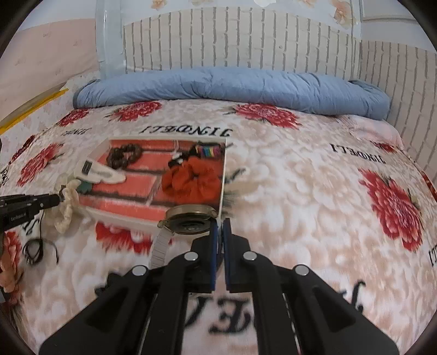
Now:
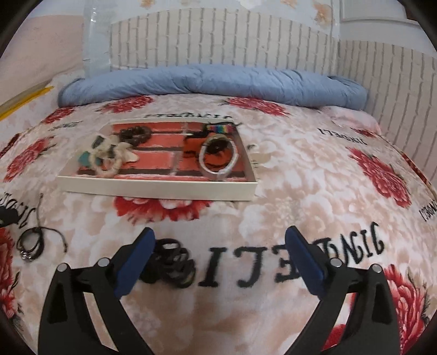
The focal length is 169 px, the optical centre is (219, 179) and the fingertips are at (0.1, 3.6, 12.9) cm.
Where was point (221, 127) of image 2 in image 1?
[208, 150]
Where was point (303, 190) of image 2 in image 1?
[281, 235]
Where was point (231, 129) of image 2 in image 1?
[217, 152]
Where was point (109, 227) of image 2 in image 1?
[89, 250]
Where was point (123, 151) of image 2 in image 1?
[110, 174]
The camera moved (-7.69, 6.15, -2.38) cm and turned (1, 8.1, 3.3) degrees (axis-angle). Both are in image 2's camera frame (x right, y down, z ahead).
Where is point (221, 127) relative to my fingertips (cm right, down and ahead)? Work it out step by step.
Same point in image 1: (208, 150)
Lens distortion: small
Corrected for the turn = (208, 150) rotated by (-1, -8.1, -3.3) degrees = (182, 154)
Parallax in x = 182 - 221 = -39 px
Pixels from centre = 182 - 219 = -37 px
Depth = (focal length · move right - pixels from centre · move ahead) / parallax = (169 · (-7.69) - (-37) · (-2.38)) / (-39) = (-1299.61 - 88.06) / (-39) = -1387.67 / (-39) = 35.6 cm
Right of the camera ≈ 0.5 cm
Down from the camera ≈ -11.2 cm
Offset = (right, down, depth) - fingertips = (0.5, -11.2, 35.6) - (0.1, 3.6, 12.9) = (0.4, -14.8, 22.7) cm
Between the fingers? no
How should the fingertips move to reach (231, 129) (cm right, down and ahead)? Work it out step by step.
Same point in image 1: (217, 152)
Lens distortion: small
Corrected for the turn = (217, 152) rotated by (-1, -8.1, -3.3) degrees = (191, 156)
Parallax in x = 191 - 231 = -40 px
Pixels from centre = 191 - 219 = -28 px
Depth = (focal length · move right - pixels from centre · move ahead) / parallax = (169 · (-7.69) - (-28) · (-2.38)) / (-40) = (-1299.61 - 66.64) / (-40) = -1366.25 / (-40) = 34.2 cm
Right of the camera ≈ 2.5 cm
Down from the camera ≈ -10.5 cm
Offset = (right, down, depth) - fingertips = (2.5, -10.5, 34.2) - (0.1, 3.6, 12.9) = (2.4, -14.1, 21.3) cm
Between the fingers? no
